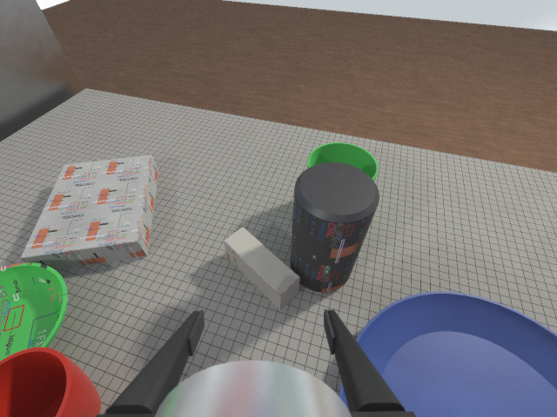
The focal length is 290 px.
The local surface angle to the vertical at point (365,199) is 90°.
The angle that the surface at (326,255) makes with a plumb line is 0°.
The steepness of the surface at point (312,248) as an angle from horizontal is 90°.
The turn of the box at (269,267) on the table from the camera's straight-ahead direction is 45°.
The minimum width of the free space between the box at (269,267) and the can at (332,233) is 0.7 centimeters.
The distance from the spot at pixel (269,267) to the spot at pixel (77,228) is 21.5 centimeters.
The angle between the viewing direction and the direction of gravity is 41°.
